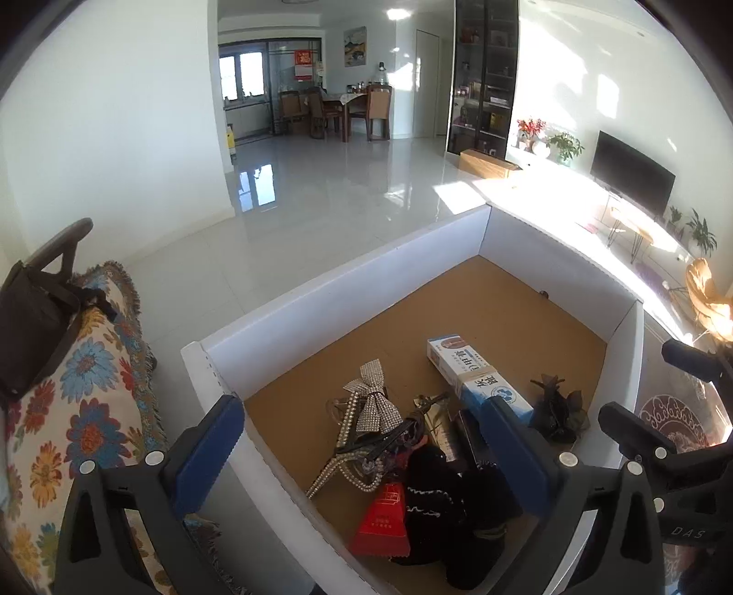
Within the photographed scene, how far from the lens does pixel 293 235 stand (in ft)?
5.652

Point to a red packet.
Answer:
[382,522]

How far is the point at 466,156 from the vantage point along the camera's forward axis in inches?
98.60

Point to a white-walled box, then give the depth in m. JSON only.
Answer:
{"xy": [347, 274], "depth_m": 0.333}

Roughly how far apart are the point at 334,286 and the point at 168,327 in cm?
126.2

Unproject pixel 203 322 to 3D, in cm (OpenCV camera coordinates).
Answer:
(-75.1, 2.5, 120.9)

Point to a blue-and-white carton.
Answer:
(476, 375)

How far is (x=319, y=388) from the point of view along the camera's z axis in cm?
32.8

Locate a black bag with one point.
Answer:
[32,330]

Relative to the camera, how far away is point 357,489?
0.803 ft

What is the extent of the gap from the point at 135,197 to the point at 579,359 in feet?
7.110

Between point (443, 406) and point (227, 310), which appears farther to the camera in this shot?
point (227, 310)

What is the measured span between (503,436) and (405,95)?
15.680ft

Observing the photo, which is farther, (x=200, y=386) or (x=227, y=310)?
(x=227, y=310)

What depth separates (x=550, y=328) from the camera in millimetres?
387

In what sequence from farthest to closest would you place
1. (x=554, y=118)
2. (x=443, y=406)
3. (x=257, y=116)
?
(x=257, y=116) > (x=554, y=118) > (x=443, y=406)

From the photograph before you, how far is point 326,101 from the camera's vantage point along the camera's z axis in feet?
11.367

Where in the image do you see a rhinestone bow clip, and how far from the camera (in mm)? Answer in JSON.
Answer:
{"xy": [371, 403], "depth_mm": 284}

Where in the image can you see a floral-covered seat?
(92,389)

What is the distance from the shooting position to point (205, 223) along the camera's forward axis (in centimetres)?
177.5

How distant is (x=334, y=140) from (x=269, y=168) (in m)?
1.485

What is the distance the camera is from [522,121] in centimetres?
211.4

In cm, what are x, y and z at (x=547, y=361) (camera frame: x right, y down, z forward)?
(27.5, 6.5, 34.4)
